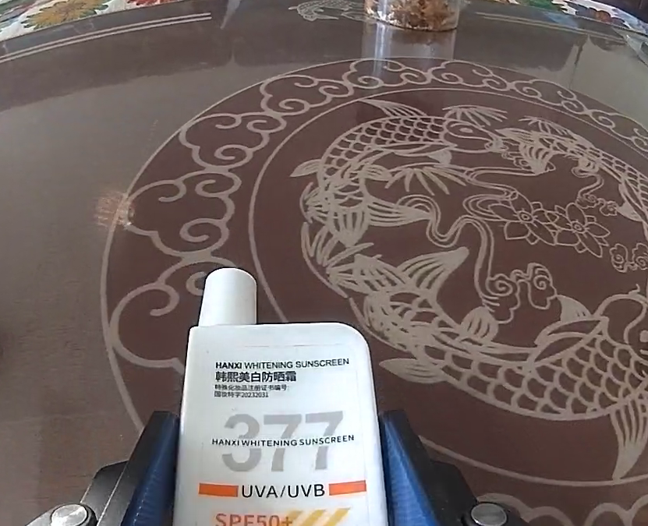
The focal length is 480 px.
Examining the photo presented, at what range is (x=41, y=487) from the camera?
0.348 feet

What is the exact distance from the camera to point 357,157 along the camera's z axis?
8.55 inches

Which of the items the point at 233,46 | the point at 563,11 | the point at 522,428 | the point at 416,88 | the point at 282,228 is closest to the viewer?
the point at 522,428

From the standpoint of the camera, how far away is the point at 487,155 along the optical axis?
8.97 inches

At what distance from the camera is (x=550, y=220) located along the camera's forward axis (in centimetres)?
19.8

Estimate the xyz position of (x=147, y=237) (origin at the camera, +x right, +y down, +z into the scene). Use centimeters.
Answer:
(-6.7, -1.0, 17.5)

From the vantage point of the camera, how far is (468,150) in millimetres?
229

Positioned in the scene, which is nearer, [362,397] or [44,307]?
[362,397]

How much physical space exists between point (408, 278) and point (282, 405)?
0.254 ft

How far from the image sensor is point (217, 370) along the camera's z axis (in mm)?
113

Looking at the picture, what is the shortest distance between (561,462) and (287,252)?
0.12m

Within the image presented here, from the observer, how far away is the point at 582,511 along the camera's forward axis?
0.11 m

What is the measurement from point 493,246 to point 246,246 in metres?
0.10

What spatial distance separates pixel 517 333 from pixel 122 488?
0.13 meters

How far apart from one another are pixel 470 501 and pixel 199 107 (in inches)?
9.09

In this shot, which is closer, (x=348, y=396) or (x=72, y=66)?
(x=348, y=396)

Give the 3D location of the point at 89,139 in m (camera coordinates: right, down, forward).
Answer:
(-0.120, -0.067, 0.224)

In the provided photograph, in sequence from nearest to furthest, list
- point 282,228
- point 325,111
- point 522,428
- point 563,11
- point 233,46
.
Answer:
point 522,428, point 282,228, point 325,111, point 233,46, point 563,11

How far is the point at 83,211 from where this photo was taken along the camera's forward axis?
185 millimetres

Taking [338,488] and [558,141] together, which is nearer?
[338,488]

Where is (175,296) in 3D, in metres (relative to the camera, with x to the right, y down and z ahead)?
(-0.050, 0.011, 0.156)

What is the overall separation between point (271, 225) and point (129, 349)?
2.81 inches

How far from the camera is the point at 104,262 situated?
0.542 ft
